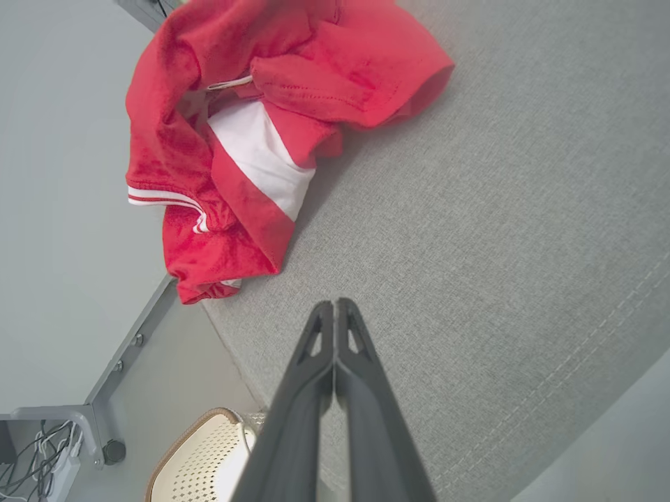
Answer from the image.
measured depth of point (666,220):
143 mm
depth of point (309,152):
211 mm
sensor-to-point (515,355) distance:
157 mm
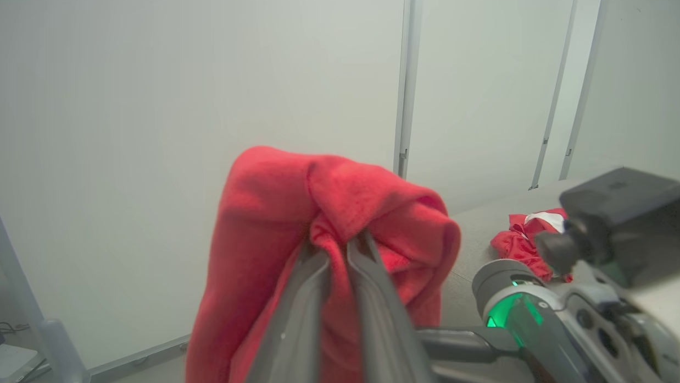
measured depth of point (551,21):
1145 mm
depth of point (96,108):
485 mm
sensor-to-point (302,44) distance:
660 mm
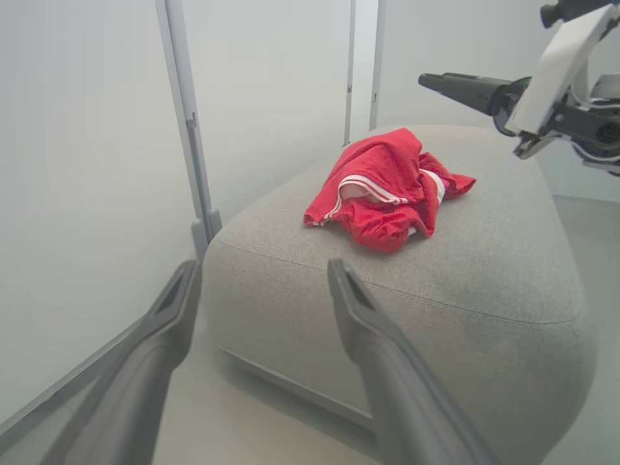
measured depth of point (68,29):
468 mm
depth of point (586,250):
1110 mm
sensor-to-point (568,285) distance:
395 mm
